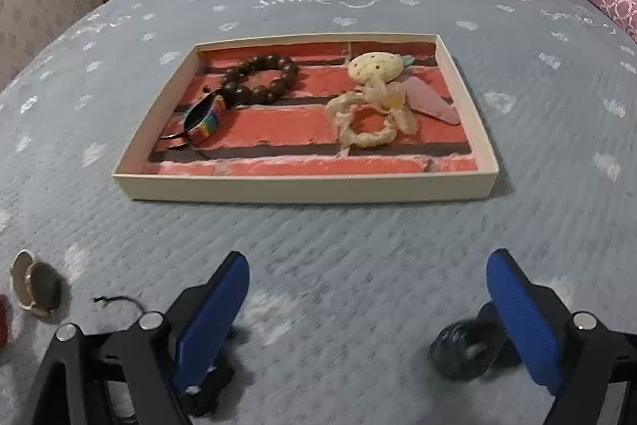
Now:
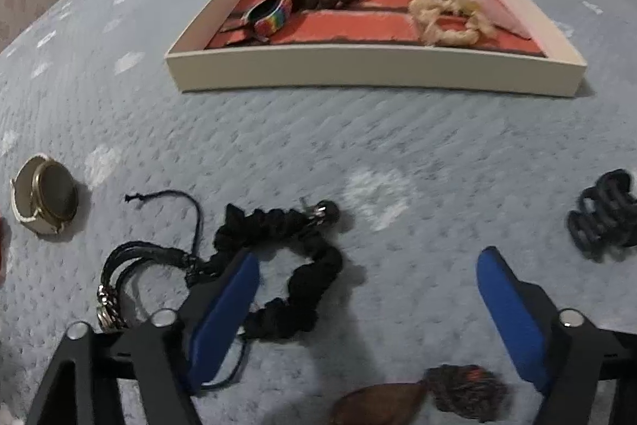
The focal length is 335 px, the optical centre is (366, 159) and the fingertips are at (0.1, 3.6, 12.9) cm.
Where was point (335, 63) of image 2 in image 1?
[243, 189]
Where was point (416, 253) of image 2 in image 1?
[294, 365]
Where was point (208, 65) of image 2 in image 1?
[147, 185]
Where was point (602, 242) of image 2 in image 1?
[464, 368]
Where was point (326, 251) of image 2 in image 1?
[227, 359]
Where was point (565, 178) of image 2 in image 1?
[450, 298]
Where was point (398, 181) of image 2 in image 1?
[287, 304]
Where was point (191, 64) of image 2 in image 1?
[134, 183]
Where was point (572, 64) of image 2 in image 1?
[478, 174]
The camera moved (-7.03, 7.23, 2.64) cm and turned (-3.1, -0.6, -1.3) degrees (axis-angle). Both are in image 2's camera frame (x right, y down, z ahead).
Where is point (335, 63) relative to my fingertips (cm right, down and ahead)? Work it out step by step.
Same point in image 1: (243, 189)
Lens distortion: small
With the camera's turn undone = (243, 189) rotated by (3.1, 0.6, 1.3) degrees = (247, 168)
Disparity in y = 168 - 63 = 105 px
Pixels from centre = 168 - 159 = 9 px
Depth = (focal length × move down - pixels from centre × move ahead) / disparity = (335 × 7.23 - 9 × 2.64) / 105 = (2422.05 - 23.76) / 105 = 2398.29 / 105 = 22.8 cm
Right of the camera ≈ -2.2 cm
Down from the camera ≈ -6.8 cm
Offset = (right, down, depth) - fingertips = (-2.2, -6.8, 22.8) - (0.1, 3.6, 12.9) = (-2.3, -10.4, 9.9) cm
Between the fingers? no
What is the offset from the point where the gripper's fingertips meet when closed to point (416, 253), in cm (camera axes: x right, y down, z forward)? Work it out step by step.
Same point in image 1: (294, 365)
Lens distortion: too large to triangulate
Depth ≈ 15.7 cm
Right of the camera ≈ 2.4 cm
Down from the camera ≈ 4.6 cm
Offset = (right, down, depth) - fingertips = (2.4, 4.6, 15.7) - (0.1, 3.6, 12.9) = (2.3, 1.0, 2.8) cm
Between the fingers? no
